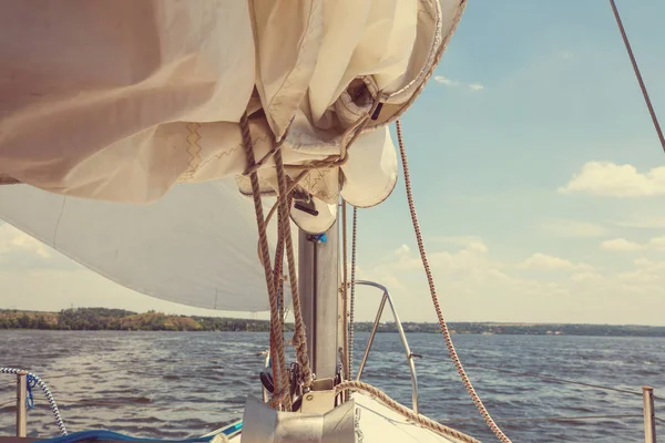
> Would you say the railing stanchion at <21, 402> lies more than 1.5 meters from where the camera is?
Yes.
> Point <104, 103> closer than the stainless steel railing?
Yes.
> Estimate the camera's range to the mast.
I'd estimate 3.11 meters.
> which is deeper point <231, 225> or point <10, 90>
Looks like point <231, 225>.
